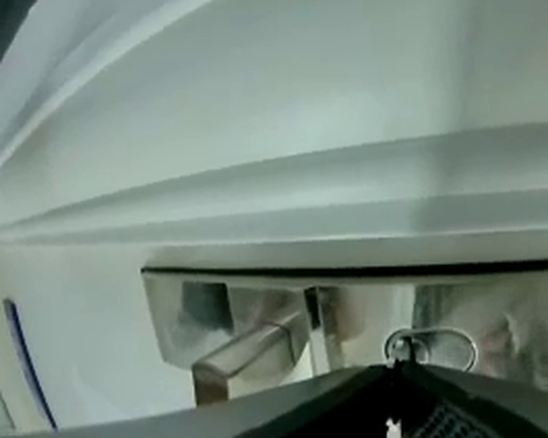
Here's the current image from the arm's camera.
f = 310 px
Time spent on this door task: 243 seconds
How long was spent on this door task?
The task took 243 seconds.
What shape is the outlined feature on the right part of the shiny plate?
It is a rounded oval.
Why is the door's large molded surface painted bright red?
The door's surface isn't red; it is white or pale grey.
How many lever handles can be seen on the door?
There is one lever handle.
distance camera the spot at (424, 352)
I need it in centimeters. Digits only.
11.7
